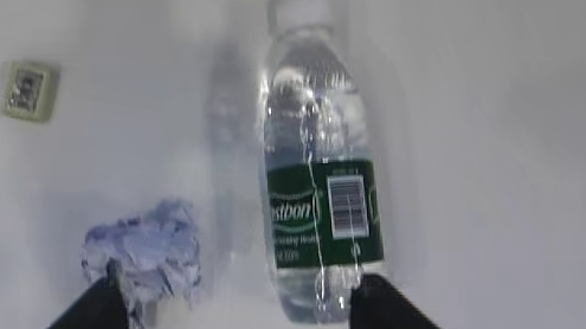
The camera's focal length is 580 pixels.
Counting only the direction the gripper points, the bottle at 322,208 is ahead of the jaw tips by 0.16 metres.
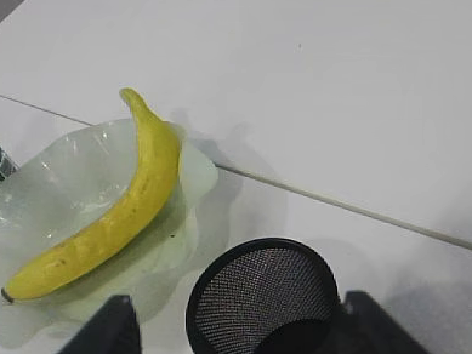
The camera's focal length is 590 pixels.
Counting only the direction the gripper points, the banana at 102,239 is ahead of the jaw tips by 0.32 metres.
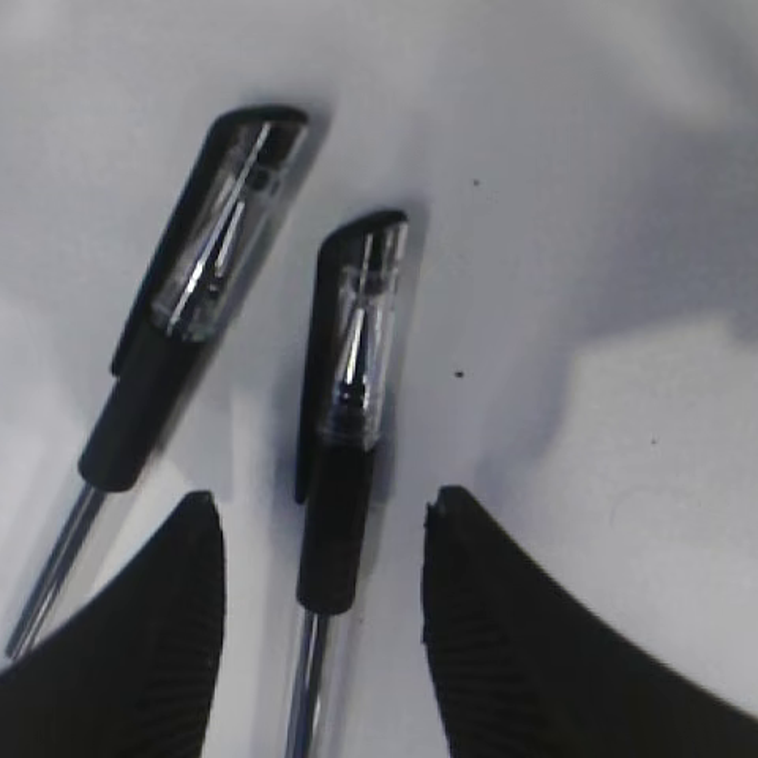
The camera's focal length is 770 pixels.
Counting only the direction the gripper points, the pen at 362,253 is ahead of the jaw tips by 0.01 metres.
